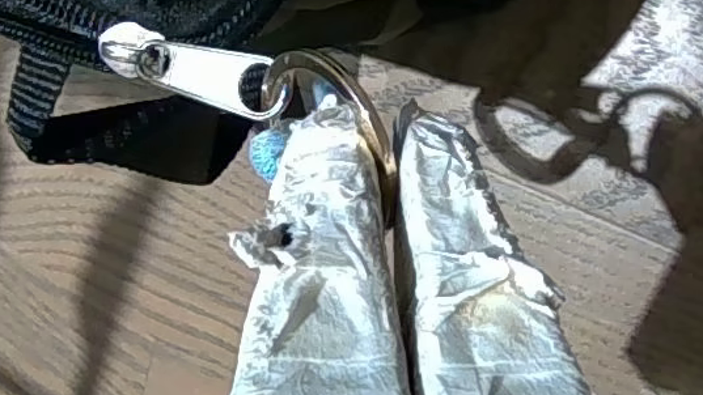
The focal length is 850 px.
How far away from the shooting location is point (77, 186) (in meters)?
0.37

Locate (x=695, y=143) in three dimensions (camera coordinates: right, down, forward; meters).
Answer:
(0.101, -0.016, 0.254)

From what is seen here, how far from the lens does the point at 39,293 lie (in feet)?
1.29

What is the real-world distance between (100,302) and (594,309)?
0.22m

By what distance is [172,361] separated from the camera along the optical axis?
363 millimetres

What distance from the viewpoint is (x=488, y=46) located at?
0.28 metres

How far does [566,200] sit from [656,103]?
0.04 metres

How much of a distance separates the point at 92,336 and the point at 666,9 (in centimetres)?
27.6

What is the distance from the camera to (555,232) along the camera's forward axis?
278mm

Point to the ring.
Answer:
[352,88]

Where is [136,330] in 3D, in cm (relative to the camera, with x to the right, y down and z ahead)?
(-9.6, 5.9, 37.0)

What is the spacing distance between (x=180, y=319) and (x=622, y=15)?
0.21 meters

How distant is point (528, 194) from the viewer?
0.919 ft

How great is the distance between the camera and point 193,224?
343mm

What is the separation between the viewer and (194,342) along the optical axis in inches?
14.02
